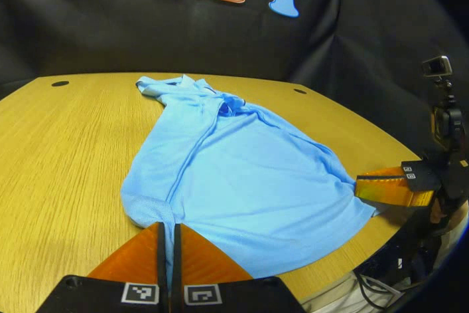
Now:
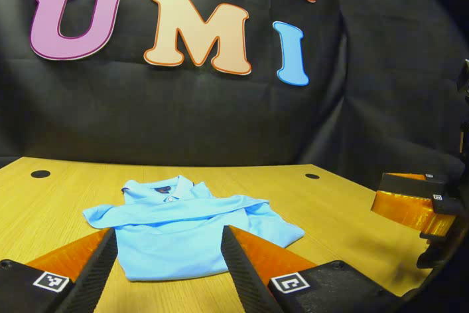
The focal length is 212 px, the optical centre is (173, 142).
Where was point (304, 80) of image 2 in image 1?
[295, 13]
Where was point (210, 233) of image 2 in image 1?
[209, 105]
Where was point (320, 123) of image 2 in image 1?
[309, 52]
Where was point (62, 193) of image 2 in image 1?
[86, 91]
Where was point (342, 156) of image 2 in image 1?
[331, 83]
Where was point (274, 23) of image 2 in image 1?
out of view
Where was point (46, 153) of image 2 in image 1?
[61, 70]
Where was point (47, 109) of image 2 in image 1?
[64, 33]
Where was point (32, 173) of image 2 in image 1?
[52, 84]
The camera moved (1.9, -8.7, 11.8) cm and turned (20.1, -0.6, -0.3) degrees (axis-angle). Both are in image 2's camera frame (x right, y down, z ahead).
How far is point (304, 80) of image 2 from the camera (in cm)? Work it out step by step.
Same point in image 1: (295, 13)
Lens distortion: too large to triangulate
Estimated depth ≈ 63.3 cm
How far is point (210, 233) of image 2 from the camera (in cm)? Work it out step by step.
Same point in image 1: (209, 105)
Lens distortion: too large to triangulate
Estimated depth ≈ 27.6 cm
